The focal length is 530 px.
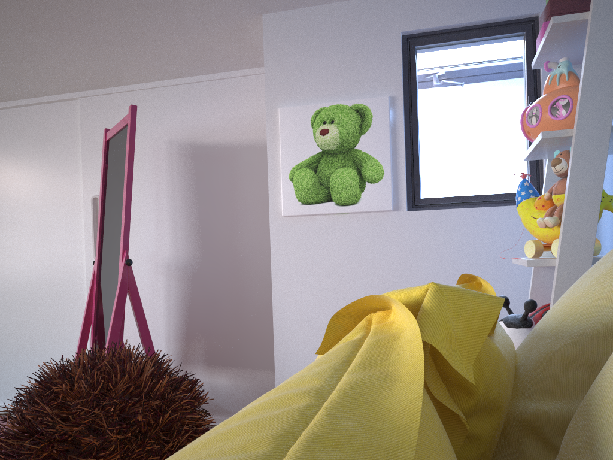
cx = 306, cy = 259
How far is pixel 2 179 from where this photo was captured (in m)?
3.03

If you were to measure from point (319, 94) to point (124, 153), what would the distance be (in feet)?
2.84

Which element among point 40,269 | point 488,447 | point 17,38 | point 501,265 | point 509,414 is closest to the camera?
point 488,447

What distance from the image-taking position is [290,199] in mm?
2154

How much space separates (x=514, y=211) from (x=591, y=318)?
151cm

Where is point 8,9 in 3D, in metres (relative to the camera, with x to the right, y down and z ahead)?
(-1.24, -1.04, 2.20)

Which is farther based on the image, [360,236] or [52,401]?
[360,236]

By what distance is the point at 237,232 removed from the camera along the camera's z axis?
2.63 m

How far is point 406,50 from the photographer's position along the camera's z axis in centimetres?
207

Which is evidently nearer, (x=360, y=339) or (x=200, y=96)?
(x=360, y=339)

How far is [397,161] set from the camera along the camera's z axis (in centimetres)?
205

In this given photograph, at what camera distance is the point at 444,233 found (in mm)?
2013

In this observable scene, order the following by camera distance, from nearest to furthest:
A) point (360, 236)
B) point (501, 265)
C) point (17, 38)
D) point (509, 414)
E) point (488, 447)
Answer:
point (488, 447) → point (509, 414) → point (501, 265) → point (360, 236) → point (17, 38)

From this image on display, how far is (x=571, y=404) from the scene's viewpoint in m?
0.49

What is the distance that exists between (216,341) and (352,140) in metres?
1.24

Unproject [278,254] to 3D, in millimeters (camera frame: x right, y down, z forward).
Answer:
(-115, -18, 2190)

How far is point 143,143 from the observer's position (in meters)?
2.76

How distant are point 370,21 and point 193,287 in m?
1.49

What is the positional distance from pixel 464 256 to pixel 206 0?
56.3 inches

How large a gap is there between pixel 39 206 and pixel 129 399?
2.89 meters

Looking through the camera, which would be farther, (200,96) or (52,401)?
(200,96)

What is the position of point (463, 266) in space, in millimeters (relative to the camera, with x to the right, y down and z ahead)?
(592, 27, 1996)

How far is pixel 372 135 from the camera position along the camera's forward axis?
2.06 m
